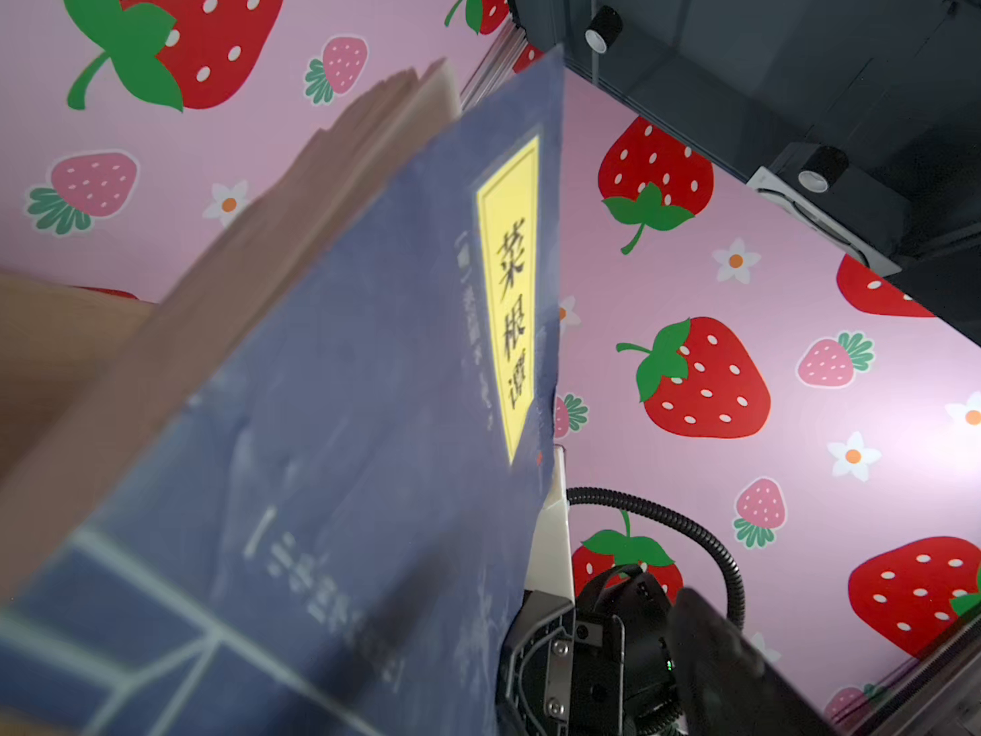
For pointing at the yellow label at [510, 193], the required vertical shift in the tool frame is up.
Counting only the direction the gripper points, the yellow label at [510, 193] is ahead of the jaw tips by 0.036 metres.
